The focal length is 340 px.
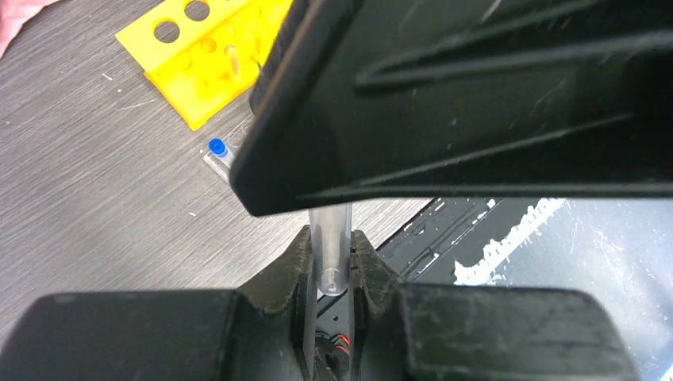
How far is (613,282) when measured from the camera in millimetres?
509

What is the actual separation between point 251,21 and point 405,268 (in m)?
0.341

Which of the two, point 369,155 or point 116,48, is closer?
point 369,155

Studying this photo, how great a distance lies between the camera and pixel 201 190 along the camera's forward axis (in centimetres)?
37.6

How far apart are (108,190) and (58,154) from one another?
58 millimetres

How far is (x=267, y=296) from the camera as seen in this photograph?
7.7 cm

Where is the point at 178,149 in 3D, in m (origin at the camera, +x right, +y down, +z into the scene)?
(-0.171, -0.047, 0.370)

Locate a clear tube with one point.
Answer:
[332, 254]

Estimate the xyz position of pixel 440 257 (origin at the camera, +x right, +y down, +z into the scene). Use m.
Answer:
(0.136, 0.084, 0.443)

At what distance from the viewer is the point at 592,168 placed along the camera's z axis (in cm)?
5.6

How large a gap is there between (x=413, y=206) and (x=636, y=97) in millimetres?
391

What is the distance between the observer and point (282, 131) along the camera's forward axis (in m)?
0.060

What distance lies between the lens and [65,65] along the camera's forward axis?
0.343 m

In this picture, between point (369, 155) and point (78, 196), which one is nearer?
point (369, 155)

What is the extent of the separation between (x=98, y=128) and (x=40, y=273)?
0.510 feet

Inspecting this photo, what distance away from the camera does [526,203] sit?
474 mm

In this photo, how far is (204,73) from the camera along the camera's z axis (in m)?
0.362

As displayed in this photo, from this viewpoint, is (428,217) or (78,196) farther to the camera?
(428,217)
